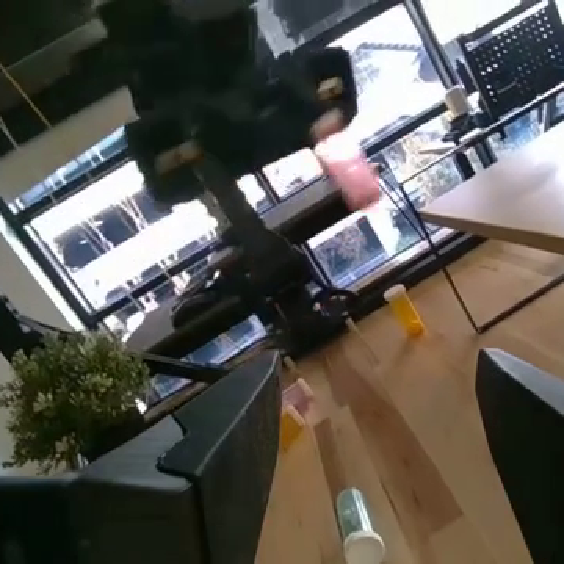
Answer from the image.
From the camera's perspective on the wrist, up or down to point at the white cap located at (365, 542)?
Answer:
down
What's the depth to the white cap located at (365, 542)?
Answer:
33.0cm
